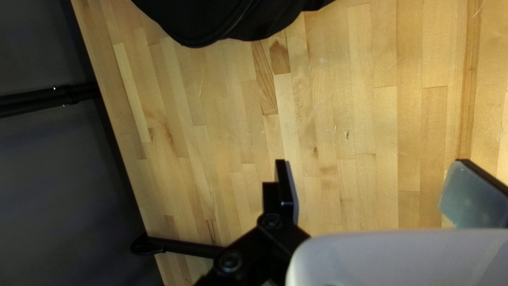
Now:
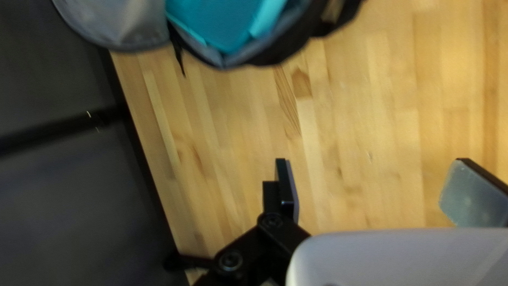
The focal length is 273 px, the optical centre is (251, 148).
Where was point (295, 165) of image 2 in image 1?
[271, 145]
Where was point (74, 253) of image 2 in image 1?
[33, 235]
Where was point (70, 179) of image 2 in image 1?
[30, 156]
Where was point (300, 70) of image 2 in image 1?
[278, 43]
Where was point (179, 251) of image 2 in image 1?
[148, 233]
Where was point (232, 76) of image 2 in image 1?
[207, 50]
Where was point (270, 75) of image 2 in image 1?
[248, 48]
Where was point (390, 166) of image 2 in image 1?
[366, 147]
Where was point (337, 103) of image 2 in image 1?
[316, 79]
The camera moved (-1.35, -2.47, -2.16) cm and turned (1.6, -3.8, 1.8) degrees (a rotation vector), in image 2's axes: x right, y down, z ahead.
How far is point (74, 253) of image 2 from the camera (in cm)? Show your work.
Same point in image 1: (33, 235)
Lens distortion: small
Corrected for the turn = (33, 235) rotated by (-1.6, 3.8, -1.8) degrees = (62, 245)
Parallax in x = 62 - 74 = -12 px
Pixels from centre = 62 - 251 = -189 px
Depth = (focal length * move right - pixels from centre * move ahead) / parallax = (273 * (-1.35) - (-189) * (-2.16)) / (-12) = (-368.55 - 408.24) / (-12) = -776.79 / (-12) = 64.7 cm
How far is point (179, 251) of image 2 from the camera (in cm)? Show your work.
Same point in image 1: (148, 233)
Lens distortion: small
Corrected for the turn = (148, 233) rotated by (-1.6, 3.8, -1.8) degrees = (170, 242)
Parallax in x = 170 - 179 = -9 px, too small to triangulate
Depth by eye: about 73.5 cm
